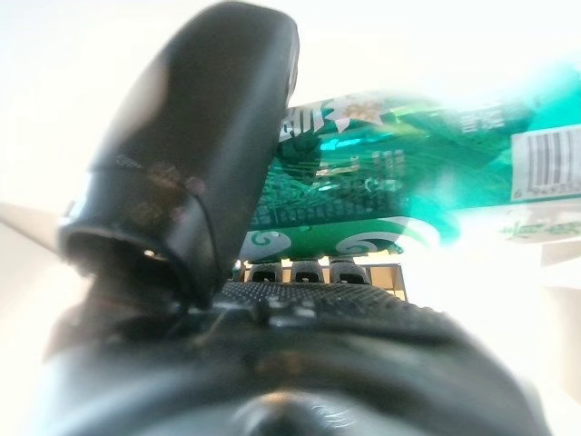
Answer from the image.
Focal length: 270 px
closest between pixel (306, 49) and pixel (456, 183): pixel (456, 183)
deeper object, pixel (131, 73) vs pixel (475, 200): pixel (131, 73)
pixel (153, 42) camera depth (centimetres): 25.2
pixel (456, 183) to pixel (475, 200) dist (centimetres): 0.8
3D dist pixel (142, 54) to pixel (131, 73) (centimetres): 2.4
range to pixel (302, 87) (centimetres): 27.1
